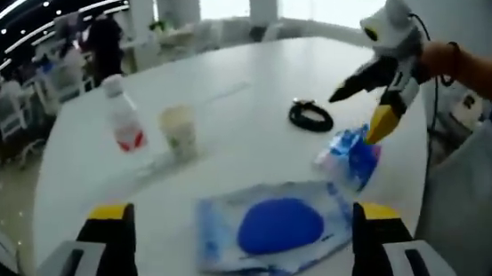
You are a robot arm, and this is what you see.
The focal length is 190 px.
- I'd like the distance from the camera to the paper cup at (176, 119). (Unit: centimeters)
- About 30.6 cm.
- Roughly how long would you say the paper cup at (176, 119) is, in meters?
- About 0.099 m.
